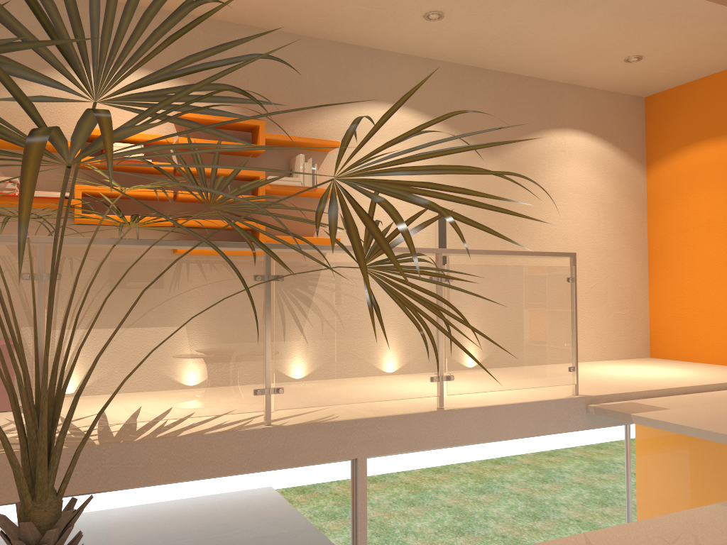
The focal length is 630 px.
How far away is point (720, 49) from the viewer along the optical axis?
200 inches

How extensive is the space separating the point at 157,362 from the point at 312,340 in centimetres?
76

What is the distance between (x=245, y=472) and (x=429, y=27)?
3365 mm

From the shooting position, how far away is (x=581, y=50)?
16.7 feet

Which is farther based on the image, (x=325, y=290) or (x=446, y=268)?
(x=446, y=268)

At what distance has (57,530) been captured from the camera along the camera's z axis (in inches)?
78.9

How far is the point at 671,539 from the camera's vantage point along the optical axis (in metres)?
2.53

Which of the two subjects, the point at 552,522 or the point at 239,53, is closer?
the point at 552,522

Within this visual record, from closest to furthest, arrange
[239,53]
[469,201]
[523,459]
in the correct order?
1. [469,201]
2. [523,459]
3. [239,53]

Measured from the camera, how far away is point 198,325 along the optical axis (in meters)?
2.95

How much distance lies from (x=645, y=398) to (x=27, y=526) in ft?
11.9

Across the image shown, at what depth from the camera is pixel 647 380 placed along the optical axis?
15.2 feet

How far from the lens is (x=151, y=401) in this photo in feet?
9.34

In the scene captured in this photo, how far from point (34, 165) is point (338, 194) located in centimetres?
111

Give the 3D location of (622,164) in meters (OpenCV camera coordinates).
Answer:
(2.52, -1.05, 6.14)

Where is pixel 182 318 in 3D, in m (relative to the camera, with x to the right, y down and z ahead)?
(-0.84, 0.22, 2.92)

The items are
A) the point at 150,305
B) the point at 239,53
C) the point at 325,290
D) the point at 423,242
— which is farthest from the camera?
the point at 423,242

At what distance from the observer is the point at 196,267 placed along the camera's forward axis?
295cm

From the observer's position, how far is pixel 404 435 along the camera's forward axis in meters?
3.36

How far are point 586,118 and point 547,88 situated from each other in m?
0.52

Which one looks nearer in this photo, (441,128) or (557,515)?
(557,515)

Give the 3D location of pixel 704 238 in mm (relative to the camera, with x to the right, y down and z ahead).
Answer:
(3089, -305, 5702)

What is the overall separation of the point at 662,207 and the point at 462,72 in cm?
244
